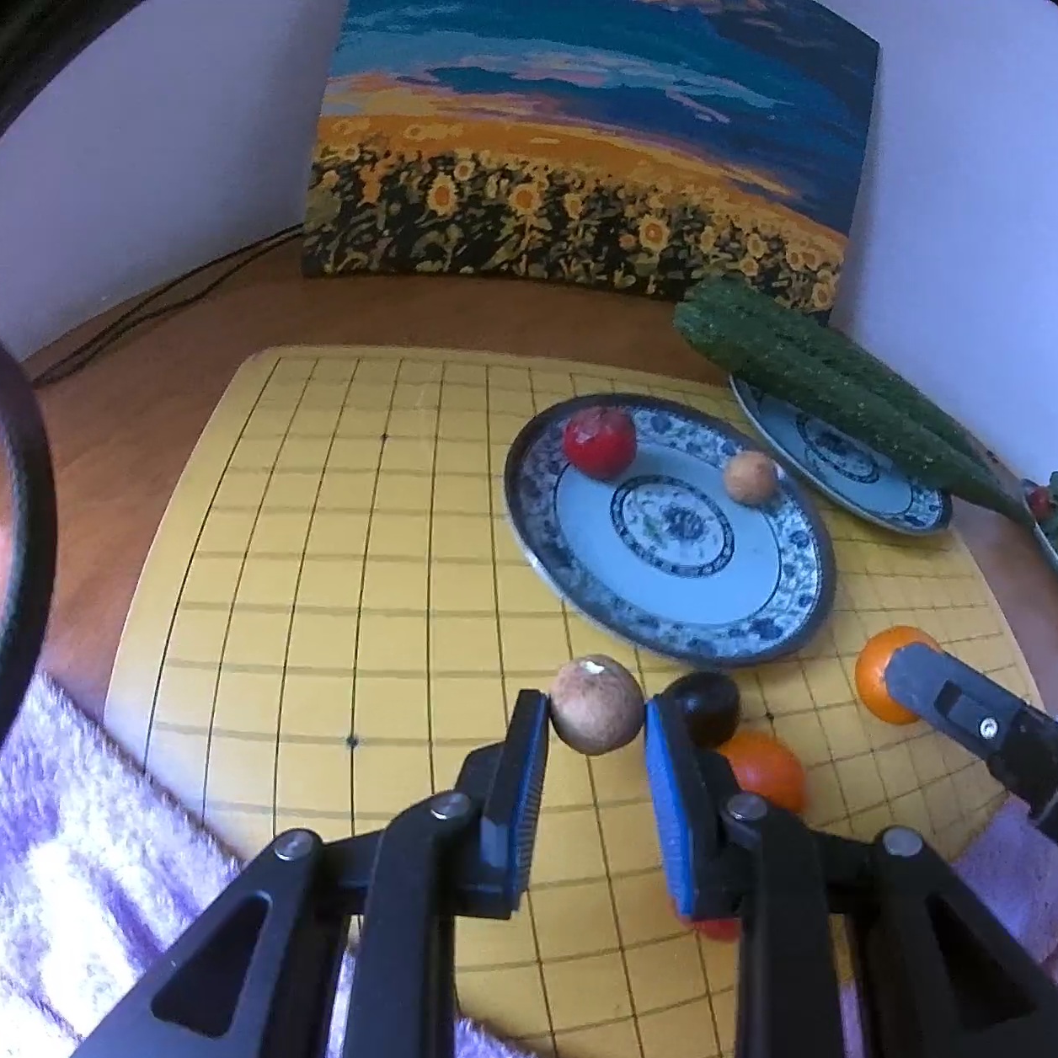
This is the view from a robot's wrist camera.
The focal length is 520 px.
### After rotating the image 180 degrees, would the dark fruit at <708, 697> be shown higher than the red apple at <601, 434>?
yes

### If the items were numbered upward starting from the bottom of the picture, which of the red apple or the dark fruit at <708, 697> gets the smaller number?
the dark fruit

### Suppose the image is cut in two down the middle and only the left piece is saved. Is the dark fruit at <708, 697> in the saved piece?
no

